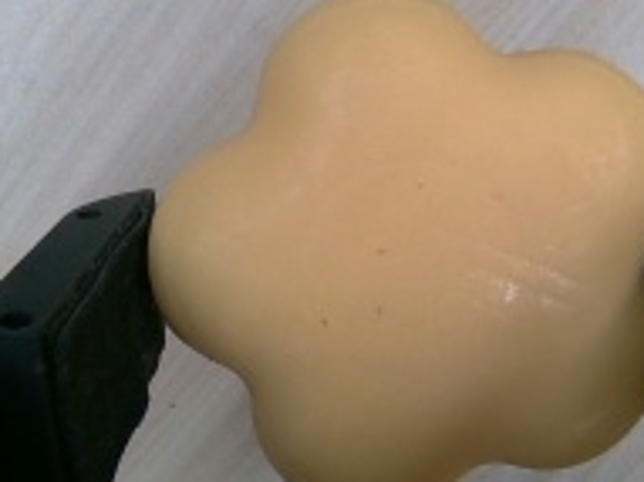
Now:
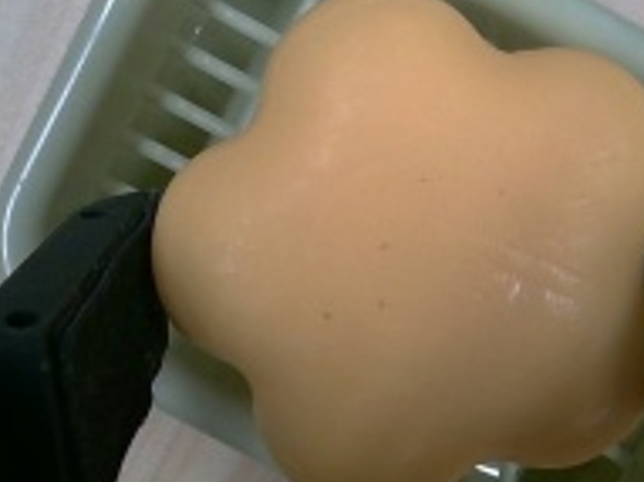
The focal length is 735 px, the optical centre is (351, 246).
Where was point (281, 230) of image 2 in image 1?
moved
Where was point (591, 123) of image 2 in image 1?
moved
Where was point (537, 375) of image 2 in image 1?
moved
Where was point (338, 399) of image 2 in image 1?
moved
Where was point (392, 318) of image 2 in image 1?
moved
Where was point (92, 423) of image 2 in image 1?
on the gripper
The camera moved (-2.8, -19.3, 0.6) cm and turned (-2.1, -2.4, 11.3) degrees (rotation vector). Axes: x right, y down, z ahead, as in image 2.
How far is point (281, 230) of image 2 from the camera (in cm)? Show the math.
In image 1: it moved, so can't triangulate
Depth: about 7.6 cm
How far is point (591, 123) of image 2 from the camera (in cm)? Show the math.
In image 1: it moved, so can't triangulate
Depth: about 7.6 cm
